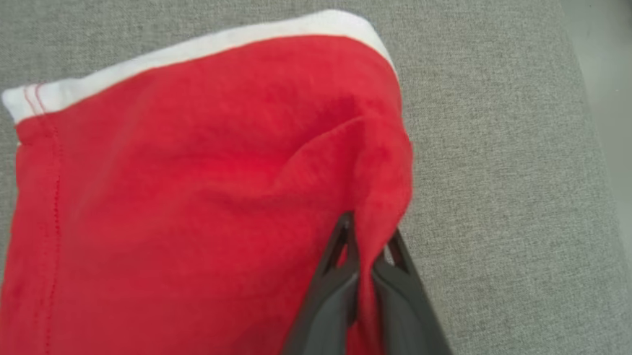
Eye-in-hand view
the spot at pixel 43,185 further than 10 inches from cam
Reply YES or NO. NO
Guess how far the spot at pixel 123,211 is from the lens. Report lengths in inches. 5.4
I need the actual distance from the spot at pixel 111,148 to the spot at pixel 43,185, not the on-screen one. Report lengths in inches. 1.2
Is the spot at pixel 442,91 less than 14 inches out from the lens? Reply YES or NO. YES
